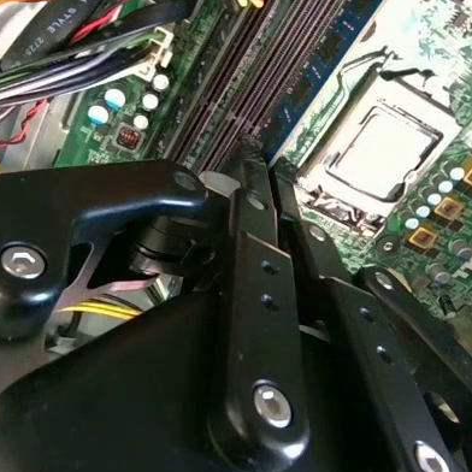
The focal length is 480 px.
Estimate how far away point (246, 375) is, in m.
0.07
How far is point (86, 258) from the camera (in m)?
0.09
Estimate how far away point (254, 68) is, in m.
0.18
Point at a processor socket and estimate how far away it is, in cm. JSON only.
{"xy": [389, 131], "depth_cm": 19.3}
